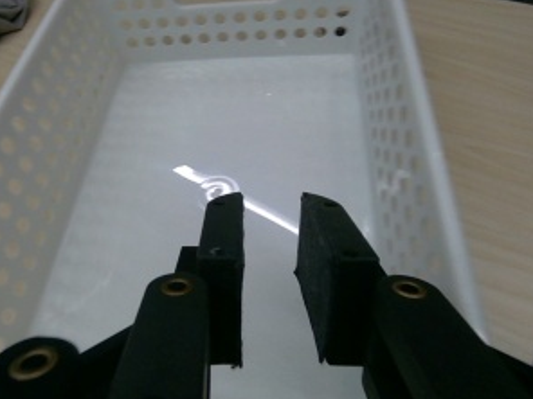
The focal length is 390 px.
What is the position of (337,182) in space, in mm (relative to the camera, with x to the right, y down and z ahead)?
(44, -11, 252)

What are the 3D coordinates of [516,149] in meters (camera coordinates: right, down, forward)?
(0.155, -0.031, 0.258)

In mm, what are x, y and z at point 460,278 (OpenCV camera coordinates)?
(54, 22, 116)

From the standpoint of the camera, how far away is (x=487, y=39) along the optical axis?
1.040 ft

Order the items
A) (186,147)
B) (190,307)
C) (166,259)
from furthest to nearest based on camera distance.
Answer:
(186,147), (166,259), (190,307)

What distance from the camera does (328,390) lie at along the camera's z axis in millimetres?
191

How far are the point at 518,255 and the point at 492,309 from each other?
0.036 m

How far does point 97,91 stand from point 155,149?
6.8 centimetres

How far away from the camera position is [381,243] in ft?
0.711

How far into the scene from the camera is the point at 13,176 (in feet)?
0.647

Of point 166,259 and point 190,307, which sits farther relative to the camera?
point 166,259

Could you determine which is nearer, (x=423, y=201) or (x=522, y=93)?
(x=423, y=201)

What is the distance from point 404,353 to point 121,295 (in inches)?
7.58

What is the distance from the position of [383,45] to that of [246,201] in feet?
0.410

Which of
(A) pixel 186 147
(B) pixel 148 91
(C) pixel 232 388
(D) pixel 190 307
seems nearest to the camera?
(D) pixel 190 307

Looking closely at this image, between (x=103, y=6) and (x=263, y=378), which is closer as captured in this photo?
(x=263, y=378)

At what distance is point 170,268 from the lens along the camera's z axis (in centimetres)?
22.6

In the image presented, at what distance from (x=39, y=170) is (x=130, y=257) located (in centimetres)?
7.5

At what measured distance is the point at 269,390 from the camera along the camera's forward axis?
192 millimetres

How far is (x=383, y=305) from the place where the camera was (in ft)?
0.227

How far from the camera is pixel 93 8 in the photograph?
276mm

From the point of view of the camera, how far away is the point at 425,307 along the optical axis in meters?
0.067
